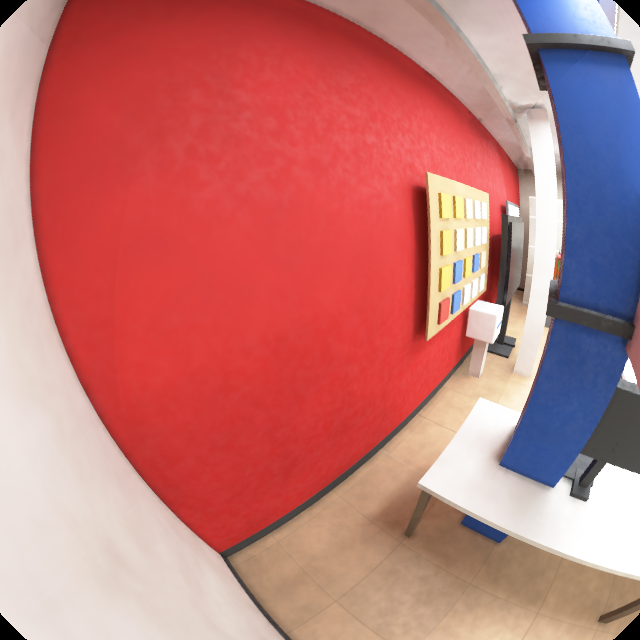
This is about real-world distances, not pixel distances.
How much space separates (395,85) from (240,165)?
135.1cm

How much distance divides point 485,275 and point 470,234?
0.946 metres

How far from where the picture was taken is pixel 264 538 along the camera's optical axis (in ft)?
4.523

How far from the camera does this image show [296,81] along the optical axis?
82.5cm

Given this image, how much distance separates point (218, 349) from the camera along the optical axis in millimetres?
948

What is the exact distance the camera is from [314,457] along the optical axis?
150.4 centimetres

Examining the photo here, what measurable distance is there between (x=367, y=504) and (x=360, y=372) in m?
1.067

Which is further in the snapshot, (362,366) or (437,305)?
(437,305)

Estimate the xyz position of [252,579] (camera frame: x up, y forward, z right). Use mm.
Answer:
(-1691, 1062, -440)

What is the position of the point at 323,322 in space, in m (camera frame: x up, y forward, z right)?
(-0.012, 1.277, 0.017)

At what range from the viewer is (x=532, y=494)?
0.758 metres

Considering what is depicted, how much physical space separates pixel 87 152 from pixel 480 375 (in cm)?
385.1

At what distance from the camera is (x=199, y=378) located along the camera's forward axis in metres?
0.917

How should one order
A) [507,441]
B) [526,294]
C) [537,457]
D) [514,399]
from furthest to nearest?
[526,294], [514,399], [507,441], [537,457]

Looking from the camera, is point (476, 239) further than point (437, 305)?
Yes

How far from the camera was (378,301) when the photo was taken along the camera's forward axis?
1.534 metres

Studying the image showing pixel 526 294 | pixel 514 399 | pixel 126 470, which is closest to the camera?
pixel 126 470

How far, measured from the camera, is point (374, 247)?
1.401m

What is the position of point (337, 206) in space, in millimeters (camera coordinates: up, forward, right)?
(539, 1161, 83)

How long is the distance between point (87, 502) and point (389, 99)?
7.310ft

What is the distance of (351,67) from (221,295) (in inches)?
56.12

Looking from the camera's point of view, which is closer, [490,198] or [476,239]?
[476,239]

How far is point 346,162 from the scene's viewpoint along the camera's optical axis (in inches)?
44.41
